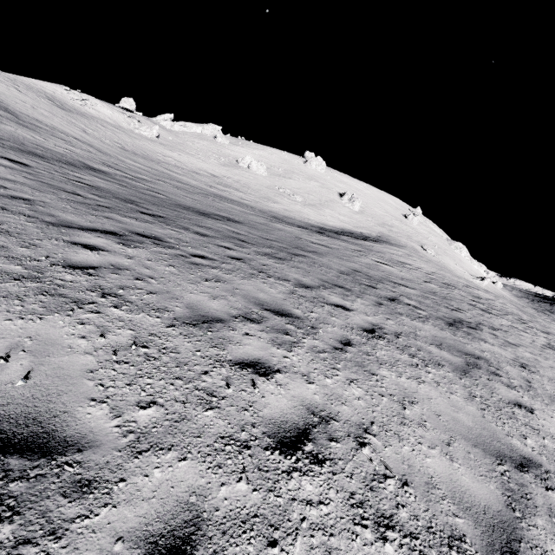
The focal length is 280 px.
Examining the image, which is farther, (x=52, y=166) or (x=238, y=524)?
(x=52, y=166)

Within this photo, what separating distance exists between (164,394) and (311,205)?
2220 inches

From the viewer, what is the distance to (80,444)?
208 cm

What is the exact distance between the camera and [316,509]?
2293mm

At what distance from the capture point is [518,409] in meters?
5.43

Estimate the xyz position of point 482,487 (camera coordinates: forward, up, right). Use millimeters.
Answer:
(3201, -2426, 2366)

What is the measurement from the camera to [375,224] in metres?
63.8

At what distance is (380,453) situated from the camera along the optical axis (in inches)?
122

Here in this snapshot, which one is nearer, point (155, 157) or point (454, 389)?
point (454, 389)

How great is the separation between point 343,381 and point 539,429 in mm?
4084

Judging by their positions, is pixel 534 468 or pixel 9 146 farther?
pixel 9 146

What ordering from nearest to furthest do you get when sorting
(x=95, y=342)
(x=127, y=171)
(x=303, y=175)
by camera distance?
(x=95, y=342), (x=127, y=171), (x=303, y=175)

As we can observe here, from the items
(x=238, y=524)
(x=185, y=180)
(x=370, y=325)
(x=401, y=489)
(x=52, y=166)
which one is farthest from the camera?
(x=185, y=180)

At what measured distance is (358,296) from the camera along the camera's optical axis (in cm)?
888

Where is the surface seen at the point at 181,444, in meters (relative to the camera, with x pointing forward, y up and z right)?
(2.37, -1.43, -0.82)

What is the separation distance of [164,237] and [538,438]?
897cm

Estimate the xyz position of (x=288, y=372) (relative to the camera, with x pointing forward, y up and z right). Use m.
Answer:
(3.82, -1.31, 0.15)

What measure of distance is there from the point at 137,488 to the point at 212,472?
0.56m

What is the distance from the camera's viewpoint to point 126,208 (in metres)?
9.41

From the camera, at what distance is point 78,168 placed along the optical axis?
13.9 meters

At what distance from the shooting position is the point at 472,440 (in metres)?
3.97

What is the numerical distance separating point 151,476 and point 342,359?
10.9 feet

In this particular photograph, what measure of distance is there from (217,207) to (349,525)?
19.2 m
